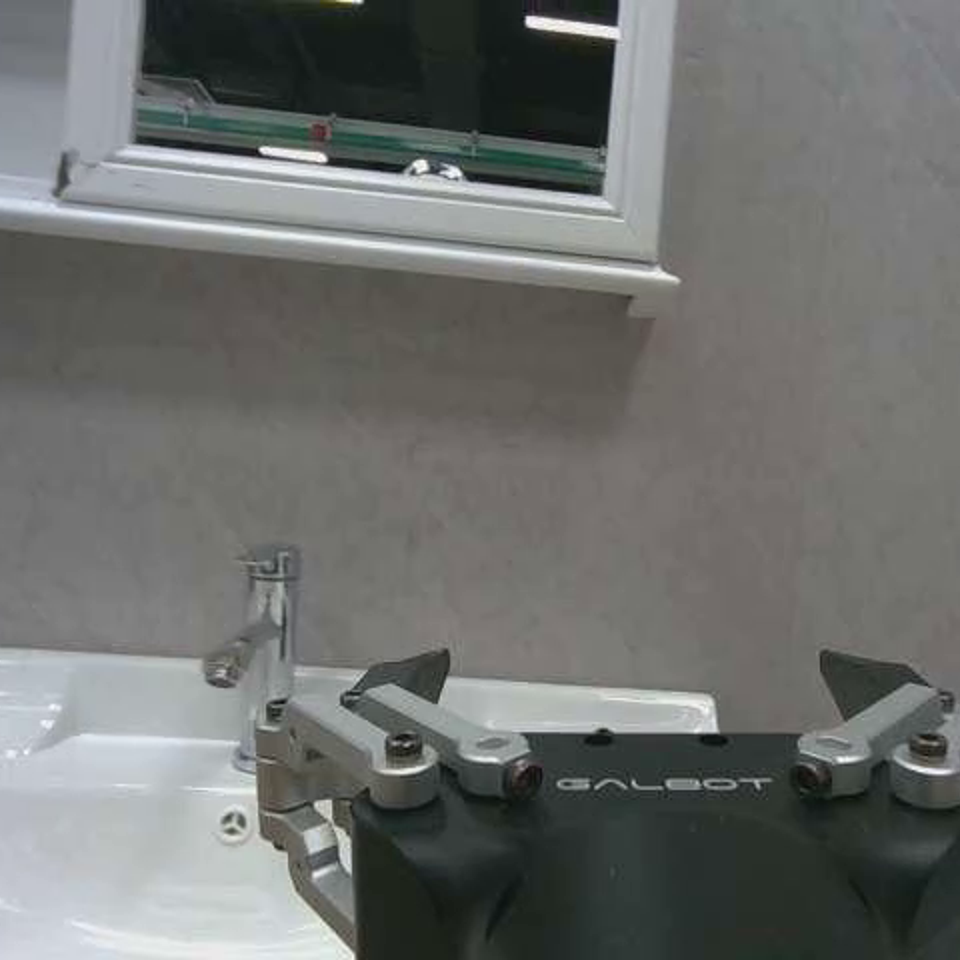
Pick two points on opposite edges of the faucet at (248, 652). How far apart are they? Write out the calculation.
Physical size ≈ 19.3 cm
Opposite edges: (242, 770), (255, 549)
Size in the image = √((255 − 242)² + (770 − 549)²) = 221 px
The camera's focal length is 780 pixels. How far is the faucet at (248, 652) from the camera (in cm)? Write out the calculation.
Depth = focal length × physical size / size in the image = 780 × 19.3 / 221 = 68.1 cm
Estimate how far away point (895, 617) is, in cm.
78.1
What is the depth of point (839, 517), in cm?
77.4
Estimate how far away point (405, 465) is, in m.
0.736
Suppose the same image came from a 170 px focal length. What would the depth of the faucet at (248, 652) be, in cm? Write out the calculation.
Depth = focal length × physical size / size in the image = 170 × 19.3 / 221 = 14.8 cm
